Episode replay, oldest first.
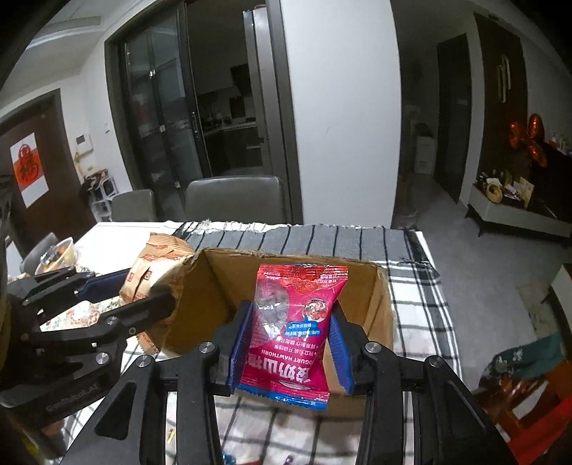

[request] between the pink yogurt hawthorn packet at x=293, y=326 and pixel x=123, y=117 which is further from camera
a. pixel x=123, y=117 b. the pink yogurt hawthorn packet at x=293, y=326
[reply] a
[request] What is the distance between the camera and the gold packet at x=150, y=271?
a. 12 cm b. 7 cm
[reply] a
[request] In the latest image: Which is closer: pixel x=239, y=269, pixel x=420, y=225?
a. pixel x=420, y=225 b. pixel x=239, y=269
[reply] b
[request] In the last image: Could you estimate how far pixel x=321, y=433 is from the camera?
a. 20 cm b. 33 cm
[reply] a
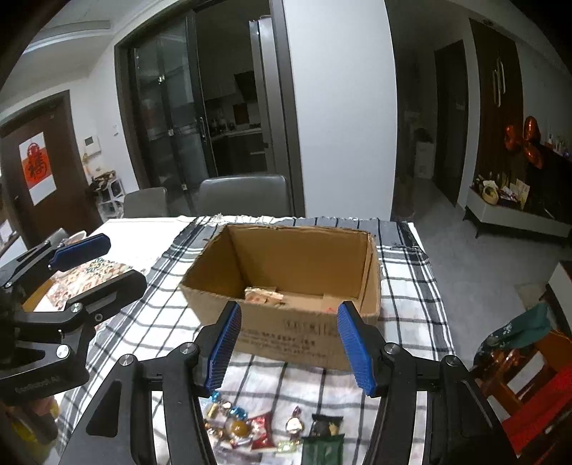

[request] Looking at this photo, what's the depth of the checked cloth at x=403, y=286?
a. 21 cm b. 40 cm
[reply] b
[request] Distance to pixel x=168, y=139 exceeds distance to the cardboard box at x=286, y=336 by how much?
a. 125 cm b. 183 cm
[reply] a
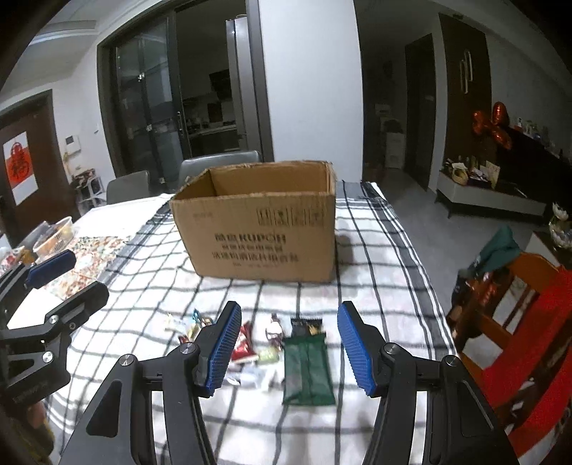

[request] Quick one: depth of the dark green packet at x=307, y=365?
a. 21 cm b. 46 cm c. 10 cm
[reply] a
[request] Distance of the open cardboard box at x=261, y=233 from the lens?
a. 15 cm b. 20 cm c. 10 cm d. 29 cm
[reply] d
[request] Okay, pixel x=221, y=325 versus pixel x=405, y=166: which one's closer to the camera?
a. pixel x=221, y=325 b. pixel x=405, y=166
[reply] a
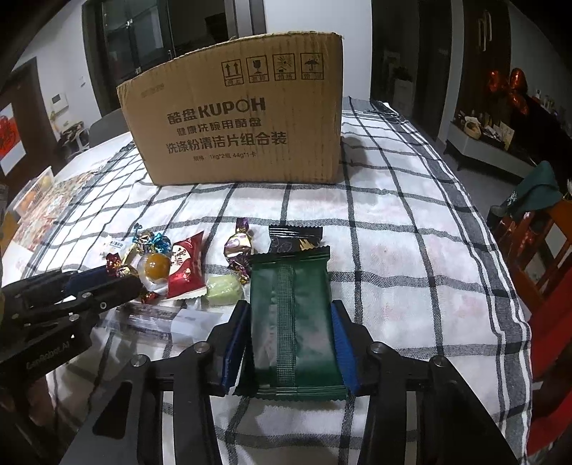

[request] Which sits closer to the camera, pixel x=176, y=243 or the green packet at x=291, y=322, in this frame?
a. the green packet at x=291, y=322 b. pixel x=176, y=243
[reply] a
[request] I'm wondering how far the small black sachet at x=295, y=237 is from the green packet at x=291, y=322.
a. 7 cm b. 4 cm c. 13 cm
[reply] a
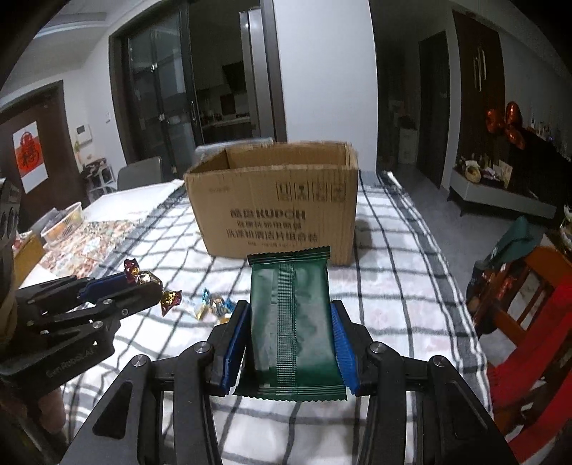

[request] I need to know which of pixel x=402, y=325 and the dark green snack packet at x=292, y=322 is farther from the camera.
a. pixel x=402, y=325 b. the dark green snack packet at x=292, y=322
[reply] a
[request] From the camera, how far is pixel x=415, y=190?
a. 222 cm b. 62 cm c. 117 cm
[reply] a
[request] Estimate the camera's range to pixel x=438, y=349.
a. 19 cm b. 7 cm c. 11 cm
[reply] a
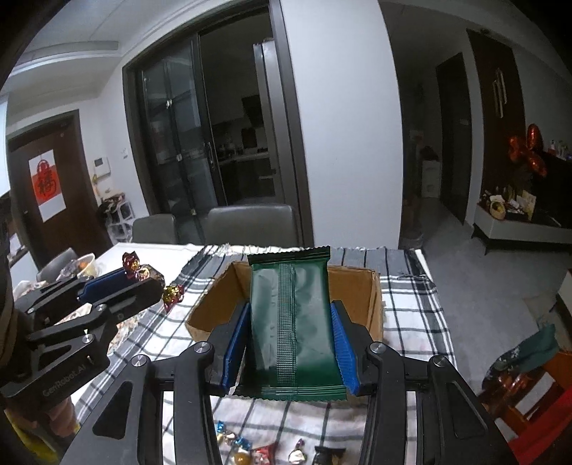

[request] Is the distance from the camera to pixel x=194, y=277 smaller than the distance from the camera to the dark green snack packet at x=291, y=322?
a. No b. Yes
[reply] a
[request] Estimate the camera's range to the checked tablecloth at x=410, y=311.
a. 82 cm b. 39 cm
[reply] b
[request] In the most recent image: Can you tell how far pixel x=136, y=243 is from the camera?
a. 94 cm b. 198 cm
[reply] a
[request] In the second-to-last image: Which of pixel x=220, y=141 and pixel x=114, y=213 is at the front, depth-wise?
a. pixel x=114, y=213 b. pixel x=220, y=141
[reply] a
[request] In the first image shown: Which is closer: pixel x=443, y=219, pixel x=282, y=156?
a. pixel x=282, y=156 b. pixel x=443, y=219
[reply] a
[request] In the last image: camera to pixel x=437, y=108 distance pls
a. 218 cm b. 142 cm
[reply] a
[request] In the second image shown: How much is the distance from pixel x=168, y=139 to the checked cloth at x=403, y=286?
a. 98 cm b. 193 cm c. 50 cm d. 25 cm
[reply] b
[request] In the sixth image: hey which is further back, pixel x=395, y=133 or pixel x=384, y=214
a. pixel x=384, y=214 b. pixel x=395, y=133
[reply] a
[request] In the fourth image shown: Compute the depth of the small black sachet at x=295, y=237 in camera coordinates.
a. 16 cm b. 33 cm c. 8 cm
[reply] a
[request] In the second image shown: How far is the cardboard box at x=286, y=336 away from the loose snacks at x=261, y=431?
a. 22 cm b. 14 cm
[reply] b
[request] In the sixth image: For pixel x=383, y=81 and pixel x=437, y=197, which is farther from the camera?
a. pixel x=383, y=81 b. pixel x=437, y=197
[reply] b
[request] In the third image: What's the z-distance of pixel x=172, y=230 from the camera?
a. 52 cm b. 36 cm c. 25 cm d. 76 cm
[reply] a
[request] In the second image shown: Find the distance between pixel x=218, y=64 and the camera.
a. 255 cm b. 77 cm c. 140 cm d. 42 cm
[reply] a
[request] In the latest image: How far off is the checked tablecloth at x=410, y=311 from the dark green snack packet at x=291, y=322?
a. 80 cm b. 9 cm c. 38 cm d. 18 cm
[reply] c
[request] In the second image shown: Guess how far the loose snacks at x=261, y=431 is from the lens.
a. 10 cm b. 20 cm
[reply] b
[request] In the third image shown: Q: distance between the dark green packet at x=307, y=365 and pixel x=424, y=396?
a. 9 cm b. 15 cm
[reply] b
